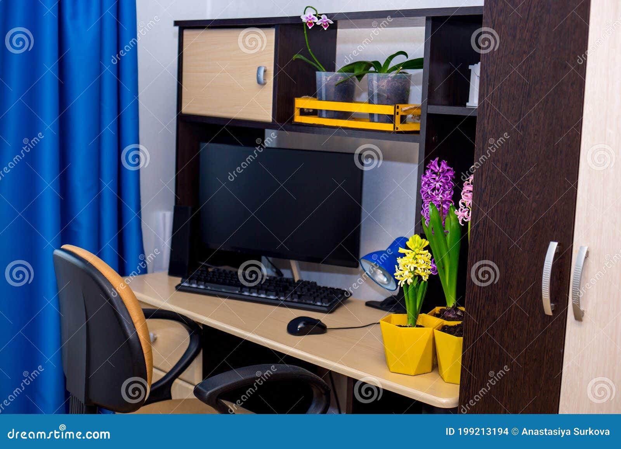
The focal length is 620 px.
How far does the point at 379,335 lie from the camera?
5.88 feet

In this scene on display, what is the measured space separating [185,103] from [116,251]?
613mm

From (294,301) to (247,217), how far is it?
1.35 ft

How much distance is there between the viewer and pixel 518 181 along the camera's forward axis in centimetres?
127

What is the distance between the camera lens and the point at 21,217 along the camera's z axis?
2.07m

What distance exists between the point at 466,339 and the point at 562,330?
0.22 m

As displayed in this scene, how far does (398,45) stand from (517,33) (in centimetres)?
83

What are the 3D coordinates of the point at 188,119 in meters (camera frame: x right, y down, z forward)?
(-0.46, -0.40, 2.36)

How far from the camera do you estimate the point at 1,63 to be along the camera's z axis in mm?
1985

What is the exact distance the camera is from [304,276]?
243 centimetres

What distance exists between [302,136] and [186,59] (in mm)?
521

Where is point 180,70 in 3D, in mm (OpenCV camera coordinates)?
(-498, -590, 2379)

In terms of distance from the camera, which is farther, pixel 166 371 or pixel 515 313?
pixel 166 371

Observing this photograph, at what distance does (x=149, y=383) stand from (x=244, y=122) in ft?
3.33

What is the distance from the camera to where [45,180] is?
2.07 meters

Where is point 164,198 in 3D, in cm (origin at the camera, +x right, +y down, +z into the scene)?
(-60, -11, 255)

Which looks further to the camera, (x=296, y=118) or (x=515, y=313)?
(x=296, y=118)

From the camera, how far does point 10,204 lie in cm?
204

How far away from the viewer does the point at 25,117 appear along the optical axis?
80.0 inches

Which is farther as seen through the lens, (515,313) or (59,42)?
(59,42)

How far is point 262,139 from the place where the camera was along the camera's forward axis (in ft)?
8.14
